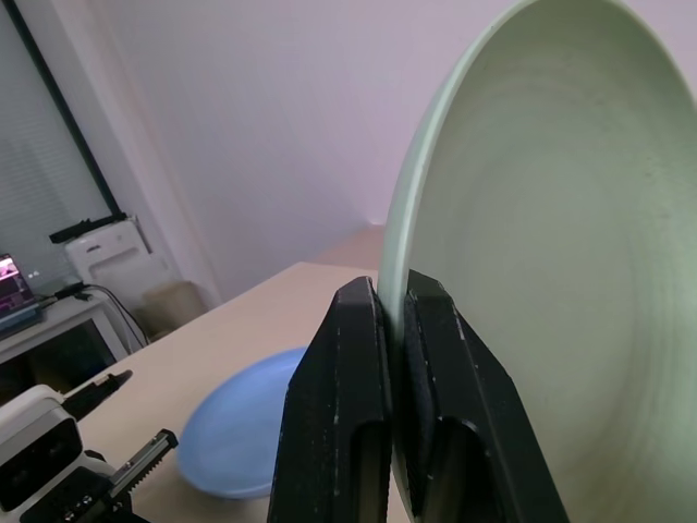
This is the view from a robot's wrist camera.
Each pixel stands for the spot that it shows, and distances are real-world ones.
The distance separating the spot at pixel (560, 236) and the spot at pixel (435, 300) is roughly 96mm.
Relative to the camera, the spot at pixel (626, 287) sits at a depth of 164mm.
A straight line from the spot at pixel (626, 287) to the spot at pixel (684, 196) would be 43mm long.
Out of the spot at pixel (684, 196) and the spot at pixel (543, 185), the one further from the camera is the spot at pixel (684, 196).
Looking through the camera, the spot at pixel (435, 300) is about 74mm away.
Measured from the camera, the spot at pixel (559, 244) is 147mm away.
